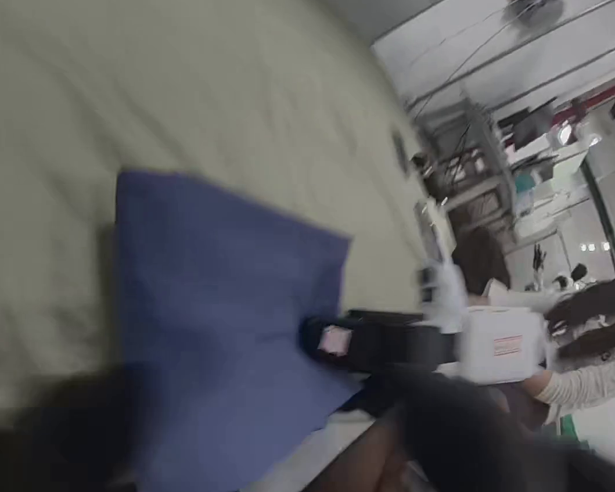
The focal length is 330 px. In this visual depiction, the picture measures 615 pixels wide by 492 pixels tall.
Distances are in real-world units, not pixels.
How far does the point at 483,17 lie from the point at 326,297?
8.955 feet

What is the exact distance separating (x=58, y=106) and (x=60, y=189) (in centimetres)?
5.7

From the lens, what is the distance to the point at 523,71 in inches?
74.15

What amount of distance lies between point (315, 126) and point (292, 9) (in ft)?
1.097

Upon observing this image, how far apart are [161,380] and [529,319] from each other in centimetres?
29.5

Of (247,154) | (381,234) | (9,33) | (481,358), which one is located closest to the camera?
(9,33)

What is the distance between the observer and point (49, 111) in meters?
0.141

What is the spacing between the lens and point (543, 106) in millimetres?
1716

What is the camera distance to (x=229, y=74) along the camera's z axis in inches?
11.82

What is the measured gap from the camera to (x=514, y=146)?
2231 mm

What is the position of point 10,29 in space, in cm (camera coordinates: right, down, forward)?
(-18.6, -13.6, 11.8)

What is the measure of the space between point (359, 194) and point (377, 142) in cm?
23.3

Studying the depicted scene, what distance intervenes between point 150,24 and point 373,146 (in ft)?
1.548

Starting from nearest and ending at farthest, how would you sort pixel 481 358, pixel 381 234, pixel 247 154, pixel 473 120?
pixel 481 358 < pixel 247 154 < pixel 381 234 < pixel 473 120

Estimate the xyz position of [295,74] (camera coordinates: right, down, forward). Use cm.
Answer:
(-1.4, -24.5, 43.1)

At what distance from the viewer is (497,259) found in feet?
2.677

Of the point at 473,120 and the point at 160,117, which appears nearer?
the point at 160,117

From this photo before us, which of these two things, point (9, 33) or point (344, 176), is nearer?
point (9, 33)

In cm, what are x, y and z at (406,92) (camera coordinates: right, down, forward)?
(80.1, -118.0, 233.4)

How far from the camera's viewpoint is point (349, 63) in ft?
2.370

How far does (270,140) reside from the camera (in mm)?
324

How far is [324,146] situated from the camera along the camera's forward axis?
16.77 inches

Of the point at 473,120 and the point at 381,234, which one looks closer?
the point at 381,234
